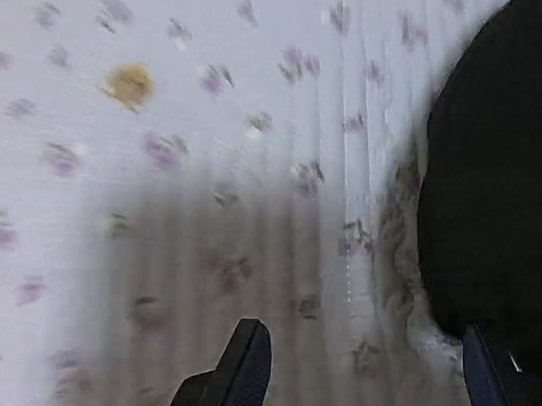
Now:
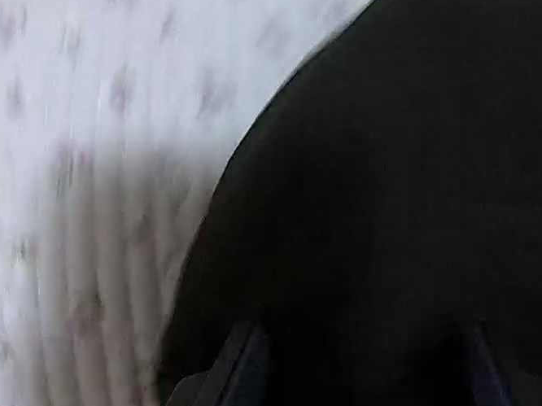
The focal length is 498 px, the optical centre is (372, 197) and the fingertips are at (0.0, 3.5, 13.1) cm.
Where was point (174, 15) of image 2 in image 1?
out of view
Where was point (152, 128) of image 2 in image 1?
[365, 49]
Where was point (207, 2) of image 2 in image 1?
out of view
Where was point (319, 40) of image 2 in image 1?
[487, 9]
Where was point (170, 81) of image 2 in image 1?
[377, 19]
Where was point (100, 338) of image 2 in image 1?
[317, 200]
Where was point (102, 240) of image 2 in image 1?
[325, 124]
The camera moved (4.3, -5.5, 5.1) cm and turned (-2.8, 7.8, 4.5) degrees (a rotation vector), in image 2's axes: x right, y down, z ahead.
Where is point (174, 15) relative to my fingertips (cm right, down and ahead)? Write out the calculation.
In image 1: out of view, so can't triangulate
Depth ~ 19.4 cm
Right of the camera ~ -8.6 cm
Down from the camera ~ -8.0 cm
From the fingertips = (right, down, depth) - fingertips = (-8.6, -8.0, 19.4) - (0.0, 3.5, 13.1) = (-8.6, -11.5, 6.3) cm
If I closed now, would that point be between the fingertips? no
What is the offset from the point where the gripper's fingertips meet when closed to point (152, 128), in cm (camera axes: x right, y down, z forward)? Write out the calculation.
In image 1: (365, 49)
Lens distortion: too large to triangulate
Depth ~ 17.5 cm
Right of the camera ~ -8.4 cm
Down from the camera ~ -2.6 cm
From the fingertips = (right, down, depth) - fingertips = (-8.4, -2.6, 17.5) - (0.0, 3.5, 13.1) = (-8.4, -6.1, 4.4) cm
If I closed now, would that point be between the fingertips? no
